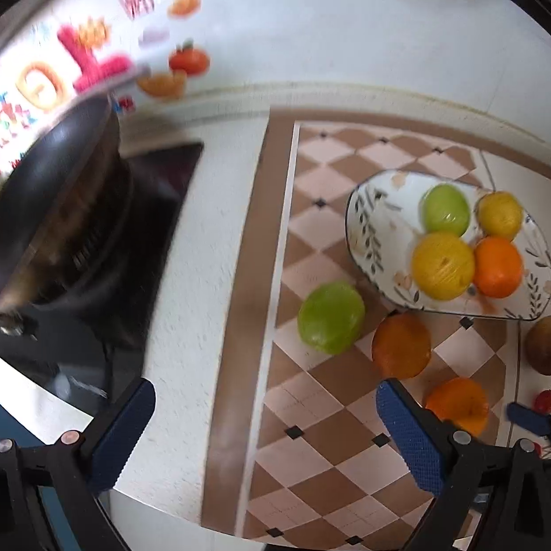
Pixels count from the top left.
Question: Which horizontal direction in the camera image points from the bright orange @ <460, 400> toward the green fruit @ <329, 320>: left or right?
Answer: left

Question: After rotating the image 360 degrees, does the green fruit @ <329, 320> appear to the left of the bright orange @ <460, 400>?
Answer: yes

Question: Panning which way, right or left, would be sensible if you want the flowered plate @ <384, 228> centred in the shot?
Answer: right

